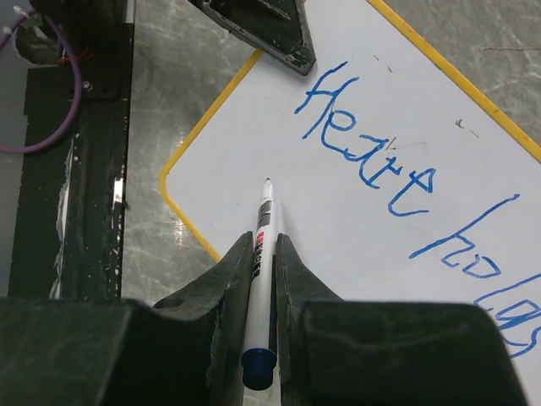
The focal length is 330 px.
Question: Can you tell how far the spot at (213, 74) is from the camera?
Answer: 43.5 centimeters

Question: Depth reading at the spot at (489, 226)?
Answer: 21.2 centimeters

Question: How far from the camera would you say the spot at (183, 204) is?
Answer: 26.9 centimeters

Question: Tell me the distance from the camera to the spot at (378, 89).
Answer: 21.5 centimeters

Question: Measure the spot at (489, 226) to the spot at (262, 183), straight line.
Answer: 15.4 centimeters

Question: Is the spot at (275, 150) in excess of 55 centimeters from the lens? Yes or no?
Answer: no

